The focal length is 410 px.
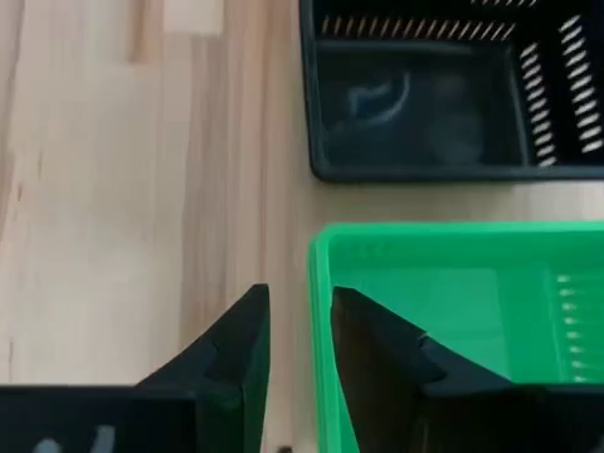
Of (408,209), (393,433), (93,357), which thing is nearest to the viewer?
(393,433)

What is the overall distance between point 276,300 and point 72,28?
0.230 metres

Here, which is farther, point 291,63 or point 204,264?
point 291,63

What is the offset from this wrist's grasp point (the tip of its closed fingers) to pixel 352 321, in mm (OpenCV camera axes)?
(10, 1, -23)

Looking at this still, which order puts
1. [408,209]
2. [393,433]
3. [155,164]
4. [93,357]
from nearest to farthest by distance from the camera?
1. [393,433]
2. [93,357]
3. [155,164]
4. [408,209]

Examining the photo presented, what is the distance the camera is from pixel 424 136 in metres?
0.288

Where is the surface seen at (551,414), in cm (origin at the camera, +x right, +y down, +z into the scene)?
(2.2, 1.7, 3.8)

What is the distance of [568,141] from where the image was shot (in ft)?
0.829

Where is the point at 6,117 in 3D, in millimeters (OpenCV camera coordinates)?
(-190, -70, 245)

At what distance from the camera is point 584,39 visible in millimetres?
238

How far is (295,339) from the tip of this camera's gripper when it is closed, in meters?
0.155

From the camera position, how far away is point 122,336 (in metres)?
0.236

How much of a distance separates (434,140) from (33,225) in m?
0.268

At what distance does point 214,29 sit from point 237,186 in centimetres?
11.6

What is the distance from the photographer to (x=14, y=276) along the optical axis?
22.9 centimetres

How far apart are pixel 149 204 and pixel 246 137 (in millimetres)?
78

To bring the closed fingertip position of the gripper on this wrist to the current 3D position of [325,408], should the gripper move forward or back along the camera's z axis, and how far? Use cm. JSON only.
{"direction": "forward", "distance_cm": 3.8}

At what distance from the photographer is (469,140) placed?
11.43 inches

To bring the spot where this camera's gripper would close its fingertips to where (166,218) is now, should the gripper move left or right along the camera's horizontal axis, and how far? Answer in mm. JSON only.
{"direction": "left", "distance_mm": 87}

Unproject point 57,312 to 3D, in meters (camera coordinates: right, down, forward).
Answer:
(-0.147, 0.052, 0.231)

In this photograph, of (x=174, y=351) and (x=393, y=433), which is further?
(x=174, y=351)

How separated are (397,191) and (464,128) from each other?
64 millimetres

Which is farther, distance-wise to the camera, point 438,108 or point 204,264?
point 438,108

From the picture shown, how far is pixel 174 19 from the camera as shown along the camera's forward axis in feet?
0.918

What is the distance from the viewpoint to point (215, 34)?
284 millimetres

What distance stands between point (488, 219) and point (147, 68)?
0.258 metres

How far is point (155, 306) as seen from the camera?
0.243m
